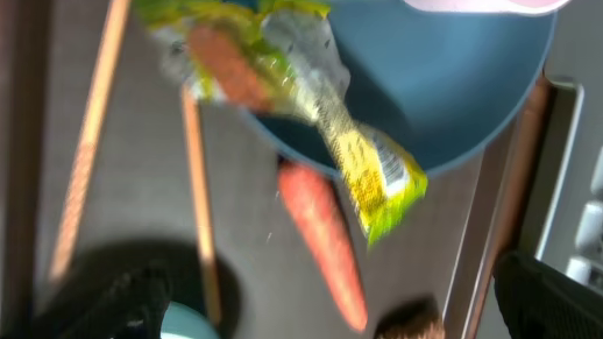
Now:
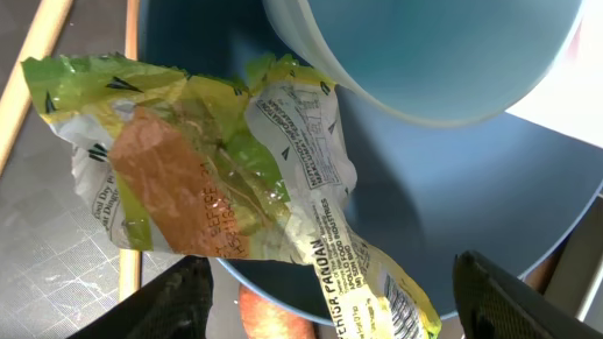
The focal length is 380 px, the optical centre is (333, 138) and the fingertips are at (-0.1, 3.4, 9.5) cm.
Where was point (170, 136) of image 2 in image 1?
[216, 36]
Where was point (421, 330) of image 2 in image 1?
[406, 174]
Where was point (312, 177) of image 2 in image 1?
[311, 63]
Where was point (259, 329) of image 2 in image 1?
[296, 199]
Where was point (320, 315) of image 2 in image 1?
[330, 164]
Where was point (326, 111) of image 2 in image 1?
[321, 31]
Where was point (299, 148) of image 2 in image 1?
[300, 47]
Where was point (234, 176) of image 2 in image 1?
[259, 64]
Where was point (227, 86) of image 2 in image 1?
[247, 10]
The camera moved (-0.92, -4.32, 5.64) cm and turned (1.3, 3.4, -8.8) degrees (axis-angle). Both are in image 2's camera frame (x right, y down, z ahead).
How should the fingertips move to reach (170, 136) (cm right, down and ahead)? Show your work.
In image 1: (216, 36)
Lens distortion: small
With the camera's turn undone = (216, 36) rotated by (-1.3, -3.4, 8.8) degrees = (208, 25)
Parallax in y = 25 - 136 = -111 px
Pixels from centre = 25 - 138 = -113 px
Depth = (focal length × move down - pixels from centre × move ahead) / parallax = (380 × (-4.32) - (-113) × 5.64) / (-111) = (-1641.6 - (-637.32)) / (-111) = -1004.28 / (-111) = 9.0 cm
Right of the camera = (x - centre x) × depth / focal length = (170 - 333) × 9.0 / 380 = -3.9 cm
Down from the camera = (y - centre y) × depth / focal length = (136 - 138) × 9.0 / 380 = 0.0 cm
Offset = (right, down, depth) - fingertips = (-3.9, 0.0, 9.0) - (-0.1, 3.4, 9.5) = (-3.8, -3.4, -0.5) cm
Is that point where the fingertips would close? no
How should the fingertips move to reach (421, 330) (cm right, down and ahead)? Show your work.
In image 1: (406, 174)
Lens distortion: small
With the camera's turn undone = (406, 174) rotated by (-1.3, -3.4, 8.8) degrees = (376, 191)
Parallax in y = 191 - 330 = -139 px
Pixels from centre = 191 - 138 = 53 px
Depth = (focal length × move down - pixels from centre × move ahead) / parallax = (380 × (-4.32) - 53 × 5.64) / (-139) = (-1641.6 - 298.92) / (-139) = -1940.52 / (-139) = 14.0 cm
Right of the camera = (x - centre x) × depth / focal length = (421 - 333) × 14.0 / 380 = 3.2 cm
Down from the camera = (y - centre y) × depth / focal length = (330 - 138) × 14.0 / 380 = 7.1 cm
Offset = (right, down, depth) - fingertips = (3.2, 7.1, 14.0) - (-0.1, 3.4, 9.5) = (3.3, 3.7, 4.5) cm
Is that point where the fingertips would close? no
